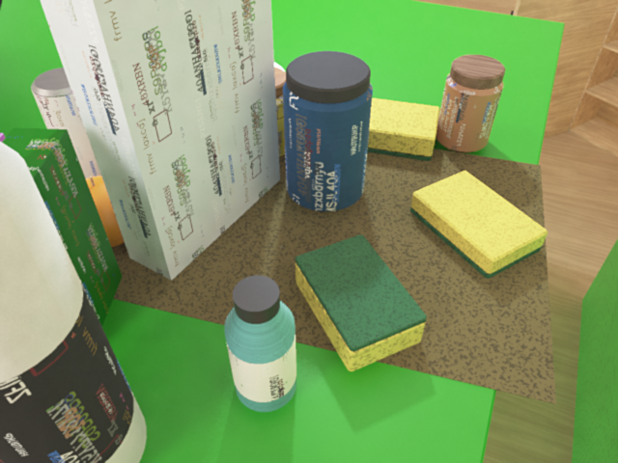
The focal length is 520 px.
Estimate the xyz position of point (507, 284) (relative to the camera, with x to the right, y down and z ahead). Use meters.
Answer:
(0.184, 0.049, 0.484)

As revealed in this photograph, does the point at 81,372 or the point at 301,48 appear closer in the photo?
the point at 81,372

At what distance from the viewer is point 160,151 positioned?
40.9cm

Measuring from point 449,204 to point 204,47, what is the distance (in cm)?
27.7

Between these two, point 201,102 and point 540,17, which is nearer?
point 201,102

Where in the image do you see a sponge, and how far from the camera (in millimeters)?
(403, 129), 611 millimeters

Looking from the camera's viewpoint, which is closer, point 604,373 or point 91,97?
point 91,97

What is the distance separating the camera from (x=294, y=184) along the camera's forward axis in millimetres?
544

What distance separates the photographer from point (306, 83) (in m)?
0.463

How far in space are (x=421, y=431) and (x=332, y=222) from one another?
233 mm

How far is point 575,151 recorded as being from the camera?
177.0cm

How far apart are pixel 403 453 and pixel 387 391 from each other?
0.049 meters

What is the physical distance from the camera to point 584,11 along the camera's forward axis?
1.512m

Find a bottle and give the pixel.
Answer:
[261,344]

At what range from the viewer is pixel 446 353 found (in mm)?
430

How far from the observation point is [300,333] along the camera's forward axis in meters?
0.445

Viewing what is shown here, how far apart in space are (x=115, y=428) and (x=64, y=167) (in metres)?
0.185

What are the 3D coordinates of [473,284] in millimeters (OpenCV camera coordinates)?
(153, 49, 484)

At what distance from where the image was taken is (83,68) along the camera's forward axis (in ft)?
1.173
